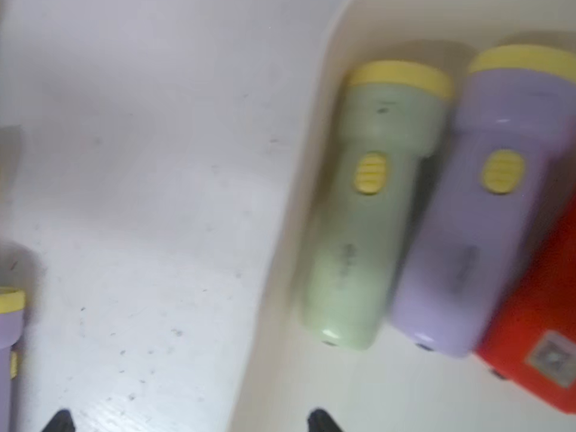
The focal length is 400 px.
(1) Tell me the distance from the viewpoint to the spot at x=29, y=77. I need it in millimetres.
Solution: In camera coordinates, the spot at x=29, y=77 has a depth of 273mm.
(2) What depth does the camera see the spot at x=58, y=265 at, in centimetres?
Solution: From where the picture was taken, the spot at x=58, y=265 is about 25.4cm away.
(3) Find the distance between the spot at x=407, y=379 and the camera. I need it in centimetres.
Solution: The spot at x=407, y=379 sits 21.8cm from the camera.
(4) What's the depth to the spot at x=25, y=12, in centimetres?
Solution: The depth of the spot at x=25, y=12 is 27.9cm.
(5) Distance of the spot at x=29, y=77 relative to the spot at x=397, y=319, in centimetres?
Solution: The real-world distance between the spot at x=397, y=319 and the spot at x=29, y=77 is approximately 29.3cm.
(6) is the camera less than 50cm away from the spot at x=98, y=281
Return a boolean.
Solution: True
